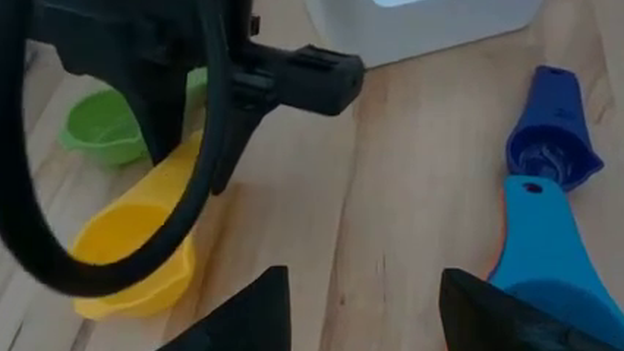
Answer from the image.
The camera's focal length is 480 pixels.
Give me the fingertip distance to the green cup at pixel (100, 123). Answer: 31.4 cm
